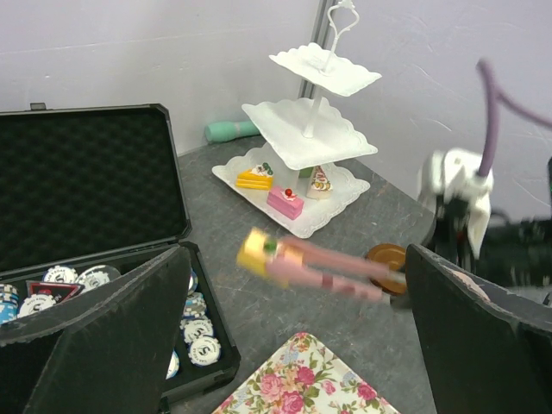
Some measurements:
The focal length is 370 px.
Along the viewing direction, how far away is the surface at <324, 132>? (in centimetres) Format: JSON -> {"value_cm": 70.1}
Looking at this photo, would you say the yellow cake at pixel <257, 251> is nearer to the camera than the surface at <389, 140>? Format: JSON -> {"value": true}
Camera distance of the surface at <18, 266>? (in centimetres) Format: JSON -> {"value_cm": 50.0}
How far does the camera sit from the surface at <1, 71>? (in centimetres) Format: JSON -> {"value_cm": 53.2}
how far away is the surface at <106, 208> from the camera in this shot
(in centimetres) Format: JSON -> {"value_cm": 55.1}
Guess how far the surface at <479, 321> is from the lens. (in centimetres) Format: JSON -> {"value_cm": 8.6}
